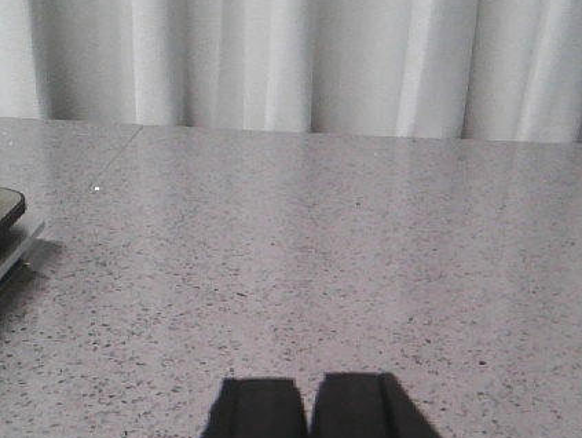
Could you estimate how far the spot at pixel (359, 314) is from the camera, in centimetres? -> 34.4
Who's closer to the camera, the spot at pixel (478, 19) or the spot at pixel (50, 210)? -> spot at pixel (50, 210)
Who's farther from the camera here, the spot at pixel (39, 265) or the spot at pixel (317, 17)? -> spot at pixel (317, 17)
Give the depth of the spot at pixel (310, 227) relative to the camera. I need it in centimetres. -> 45.1
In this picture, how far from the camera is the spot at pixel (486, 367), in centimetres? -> 30.5
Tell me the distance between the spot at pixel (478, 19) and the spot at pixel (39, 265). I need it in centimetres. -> 50.4
